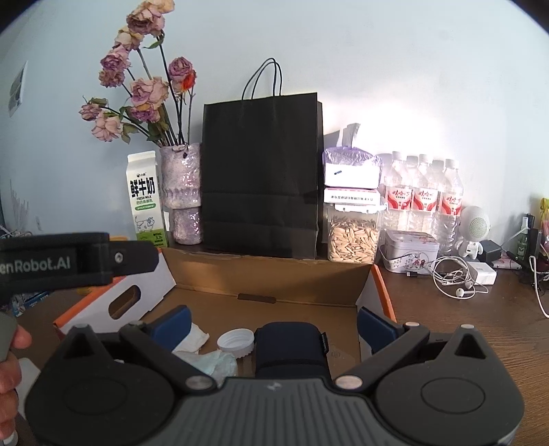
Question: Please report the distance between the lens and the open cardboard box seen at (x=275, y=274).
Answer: Approximately 356 mm.

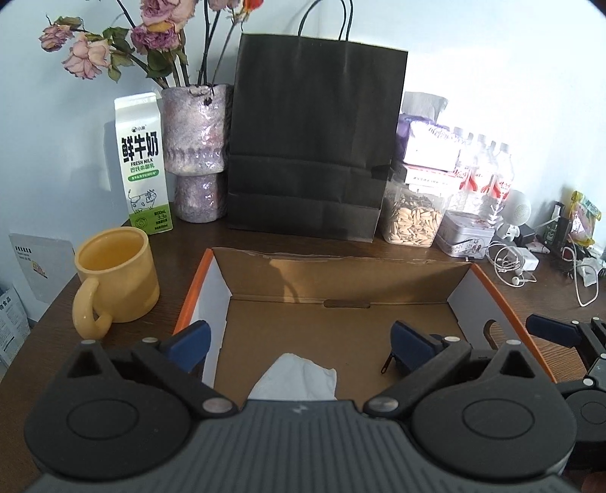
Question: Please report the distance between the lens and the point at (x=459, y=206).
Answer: Approximately 515 mm.

